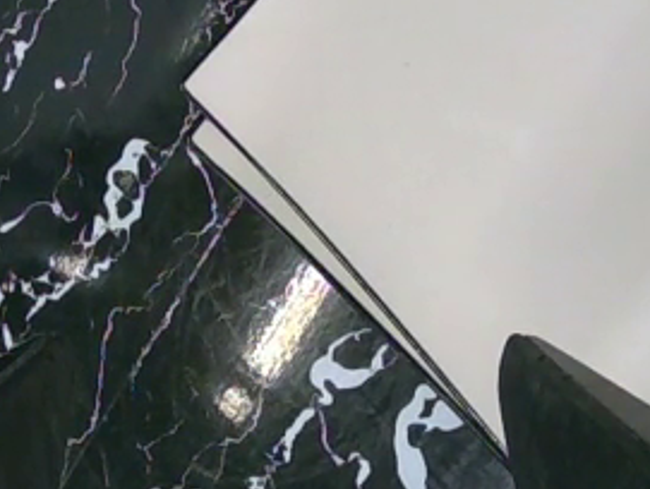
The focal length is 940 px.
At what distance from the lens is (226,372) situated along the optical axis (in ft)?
1.294

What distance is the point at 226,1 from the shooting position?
0.390m

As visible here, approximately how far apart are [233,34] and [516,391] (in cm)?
24.0

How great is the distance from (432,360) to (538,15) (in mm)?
121

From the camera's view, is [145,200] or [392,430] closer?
[392,430]

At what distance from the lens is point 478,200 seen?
0.319 metres

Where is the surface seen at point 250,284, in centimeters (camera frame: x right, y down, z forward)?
(-3.1, 1.6, 38.7)

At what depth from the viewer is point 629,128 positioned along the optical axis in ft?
0.977

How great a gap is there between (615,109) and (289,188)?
11.7cm

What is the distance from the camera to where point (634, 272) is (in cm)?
29.8

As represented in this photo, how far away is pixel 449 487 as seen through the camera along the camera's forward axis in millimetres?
349

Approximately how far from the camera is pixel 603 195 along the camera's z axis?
30.2 cm

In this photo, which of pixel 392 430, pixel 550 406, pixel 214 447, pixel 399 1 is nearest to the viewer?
pixel 550 406

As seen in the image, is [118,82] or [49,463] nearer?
[49,463]

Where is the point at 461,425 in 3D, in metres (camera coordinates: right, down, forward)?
(0.050, 0.066, 0.347)

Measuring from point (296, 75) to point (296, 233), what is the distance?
0.059 m

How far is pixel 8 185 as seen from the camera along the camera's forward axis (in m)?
0.451

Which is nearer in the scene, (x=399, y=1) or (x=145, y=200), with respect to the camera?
(x=399, y=1)

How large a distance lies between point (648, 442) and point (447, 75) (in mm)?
239

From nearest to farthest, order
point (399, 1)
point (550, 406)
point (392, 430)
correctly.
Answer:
point (550, 406) → point (399, 1) → point (392, 430)

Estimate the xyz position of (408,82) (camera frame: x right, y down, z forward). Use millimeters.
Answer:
(29, -57, 328)

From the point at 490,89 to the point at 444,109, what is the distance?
0.017 meters

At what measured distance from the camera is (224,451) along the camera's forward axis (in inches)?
15.59
